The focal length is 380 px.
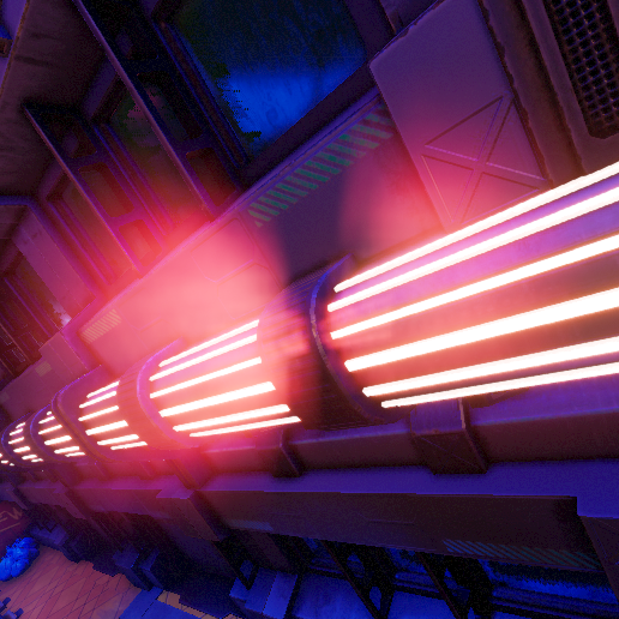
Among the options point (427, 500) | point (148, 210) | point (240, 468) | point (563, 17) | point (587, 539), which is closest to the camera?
point (563, 17)

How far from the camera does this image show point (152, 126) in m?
2.62

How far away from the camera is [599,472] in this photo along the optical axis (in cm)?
216

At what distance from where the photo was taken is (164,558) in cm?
812

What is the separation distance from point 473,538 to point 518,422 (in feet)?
3.18

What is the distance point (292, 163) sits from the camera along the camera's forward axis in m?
2.08

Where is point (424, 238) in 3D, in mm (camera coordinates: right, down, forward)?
(562, -343, 1899)

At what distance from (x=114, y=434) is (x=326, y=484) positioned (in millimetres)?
2103

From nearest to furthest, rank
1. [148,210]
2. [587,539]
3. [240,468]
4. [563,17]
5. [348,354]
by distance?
1. [563,17]
2. [348,354]
3. [587,539]
4. [148,210]
5. [240,468]

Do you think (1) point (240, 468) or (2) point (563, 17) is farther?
(1) point (240, 468)

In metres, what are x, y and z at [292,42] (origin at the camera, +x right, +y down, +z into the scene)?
(-0.11, -1.66, 2.52)

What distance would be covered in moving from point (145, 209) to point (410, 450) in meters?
3.15

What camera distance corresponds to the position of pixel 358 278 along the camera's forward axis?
1779 mm

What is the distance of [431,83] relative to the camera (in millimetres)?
1497

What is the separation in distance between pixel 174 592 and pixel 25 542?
1024 cm

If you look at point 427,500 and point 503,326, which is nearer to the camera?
point 503,326

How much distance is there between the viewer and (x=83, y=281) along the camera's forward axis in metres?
4.55

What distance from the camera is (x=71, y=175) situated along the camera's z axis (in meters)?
3.29

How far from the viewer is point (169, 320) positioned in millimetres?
3298

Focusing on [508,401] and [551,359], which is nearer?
[551,359]

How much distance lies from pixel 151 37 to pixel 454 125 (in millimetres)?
2336

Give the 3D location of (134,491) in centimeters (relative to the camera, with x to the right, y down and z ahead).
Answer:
(-274, 287, 589)

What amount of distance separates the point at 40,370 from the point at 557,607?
673 cm
